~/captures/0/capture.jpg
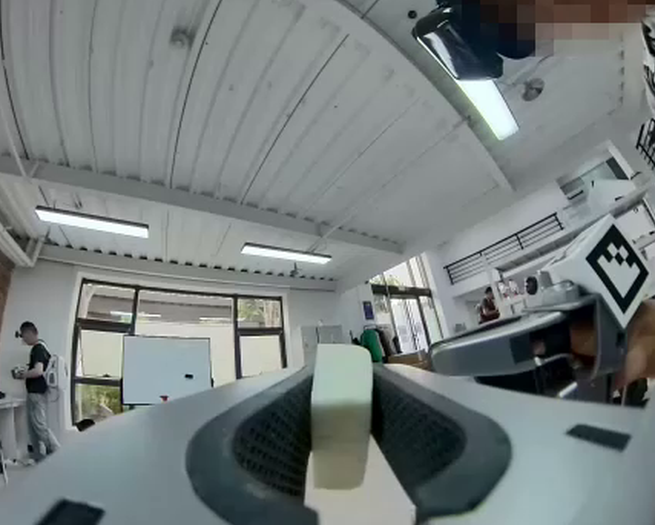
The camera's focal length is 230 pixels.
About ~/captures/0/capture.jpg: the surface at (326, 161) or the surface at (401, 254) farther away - The surface at (401, 254)
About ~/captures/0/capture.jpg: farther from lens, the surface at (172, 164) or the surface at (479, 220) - The surface at (479, 220)
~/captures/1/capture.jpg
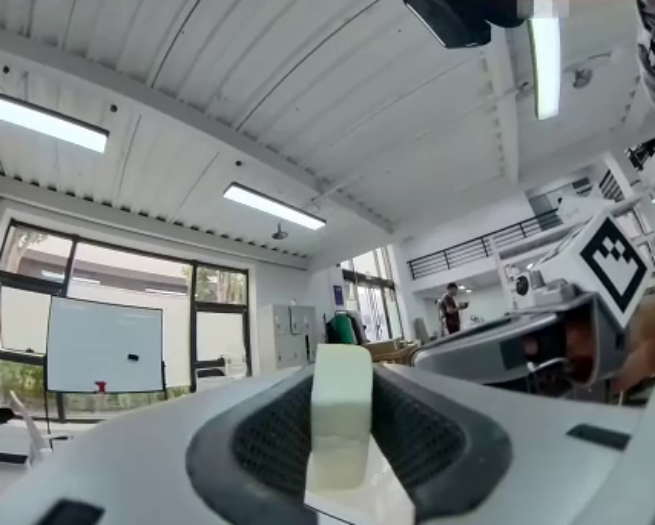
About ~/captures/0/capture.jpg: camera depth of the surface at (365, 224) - 3.2 metres
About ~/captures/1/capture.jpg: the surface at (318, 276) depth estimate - 5.1 metres
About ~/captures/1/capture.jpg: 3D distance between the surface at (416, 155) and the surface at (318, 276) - 3.4 metres
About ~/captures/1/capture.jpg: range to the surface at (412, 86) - 1.5 metres
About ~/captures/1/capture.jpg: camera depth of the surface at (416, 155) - 2.3 metres
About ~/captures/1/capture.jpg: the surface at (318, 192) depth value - 2.4 metres
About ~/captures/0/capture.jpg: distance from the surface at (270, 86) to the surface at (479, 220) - 3.1 metres
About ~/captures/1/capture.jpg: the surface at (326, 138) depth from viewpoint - 1.9 metres
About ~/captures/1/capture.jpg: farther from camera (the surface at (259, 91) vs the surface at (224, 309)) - The surface at (224, 309)
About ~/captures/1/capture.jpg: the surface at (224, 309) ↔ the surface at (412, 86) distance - 3.8 metres
